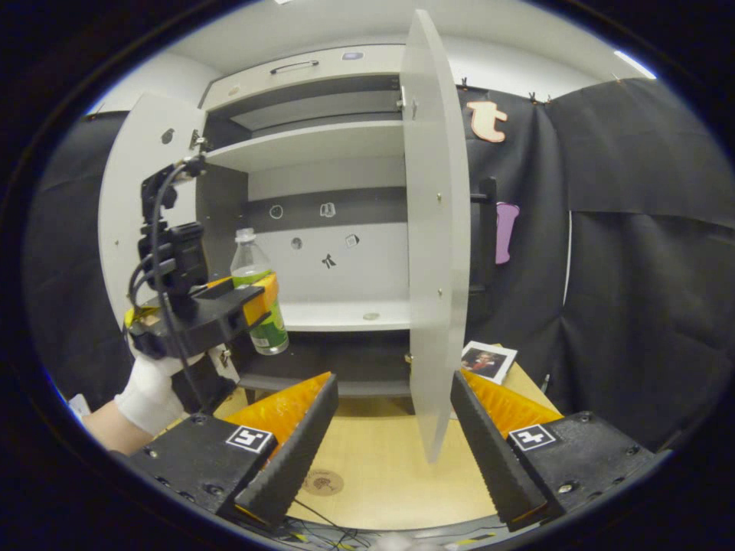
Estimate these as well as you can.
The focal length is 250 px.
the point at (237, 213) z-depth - 26.7 cm.
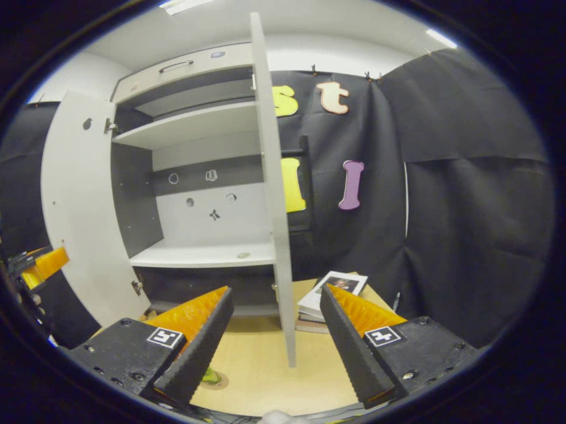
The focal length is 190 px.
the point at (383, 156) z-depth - 38.6 cm.
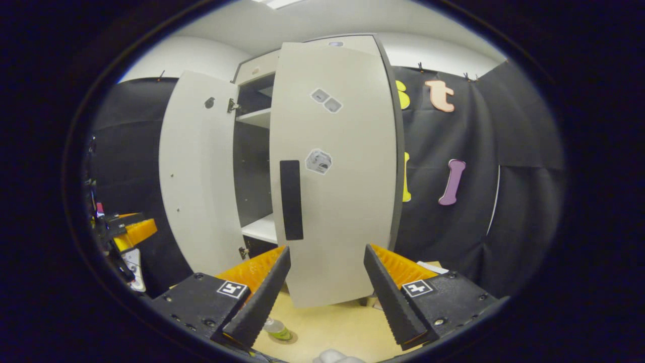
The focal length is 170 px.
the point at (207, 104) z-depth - 14.1 cm.
